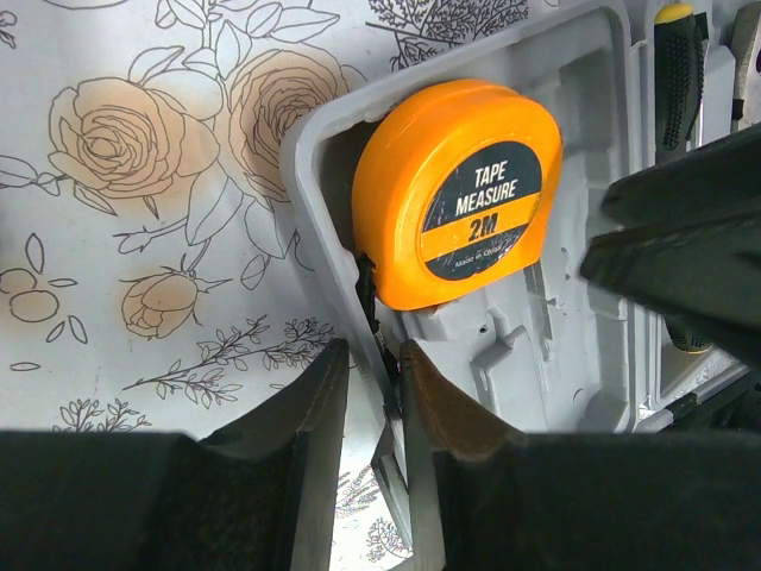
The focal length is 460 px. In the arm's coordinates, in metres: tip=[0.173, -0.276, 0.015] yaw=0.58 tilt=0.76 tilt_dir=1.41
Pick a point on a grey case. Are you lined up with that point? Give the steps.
Grey case: at (559, 345)
Where the gripper would land, going straight down: (361, 341)
Offset right in the picture ≈ 0.091 m
Offset up in the picture ≈ -0.020 m
Picture right, in the arm's axes = (cos(yaw), sin(yaw)) = (cos(0.58), sin(0.58)) = (0.836, 0.548)
Picture up, in the arm's axes = (-sin(yaw), cos(yaw)) = (-0.548, 0.836)
Move = offset right * picture right + offset up * picture up = 0.091 * (0.836, 0.548) + (-0.020) * (-0.548, 0.836) = (0.087, 0.033) m
Target = tip + move = (0.173, -0.276) + (0.087, 0.033) = (0.260, -0.243) m
Length of the move = sqrt(0.087^2 + 0.033^2) = 0.093 m
Lined up (within 0.02 m)? 0.093 >= 0.02, so no
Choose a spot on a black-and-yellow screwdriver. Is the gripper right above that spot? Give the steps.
Black-and-yellow screwdriver: at (677, 60)
Where the gripper would land, going straight down: (361, 341)
Offset right in the picture ≈ 0.108 m
Offset up in the picture ≈ 0.090 m
Picture right, in the arm's axes = (cos(yaw), sin(yaw)) = (cos(0.58), sin(0.58)) = (0.836, 0.548)
Picture up, in the arm's axes = (-sin(yaw), cos(yaw)) = (-0.548, 0.836)
Move = offset right * picture right + offset up * picture up = 0.108 * (0.836, 0.548) + 0.090 * (-0.548, 0.836) = (0.041, 0.134) m
Target = tip + move = (0.173, -0.276) + (0.041, 0.134) = (0.214, -0.142) m
Length of the move = sqrt(0.041^2 + 0.134^2) = 0.140 m
Lined up (within 0.02 m)? 0.140 >= 0.02, so no
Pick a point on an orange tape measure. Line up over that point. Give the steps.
Orange tape measure: at (458, 192)
Where the gripper would land, going straight down: (361, 341)
Offset right in the picture ≈ 0.006 m
Offset up in the picture ≈ 0.053 m
Picture right, in the arm's axes = (cos(yaw), sin(yaw)) = (cos(0.58), sin(0.58)) = (0.836, 0.548)
Picture up, in the arm's axes = (-sin(yaw), cos(yaw)) = (-0.548, 0.836)
Move = offset right * picture right + offset up * picture up = 0.006 * (0.836, 0.548) + 0.053 * (-0.548, 0.836) = (-0.024, 0.048) m
Target = tip + move = (0.173, -0.276) + (-0.024, 0.048) = (0.149, -0.228) m
Length of the move = sqrt((-0.024)^2 + 0.048^2) = 0.054 m
Lined up to begin with (within 0.02 m)? 0.054 >= 0.02, so no
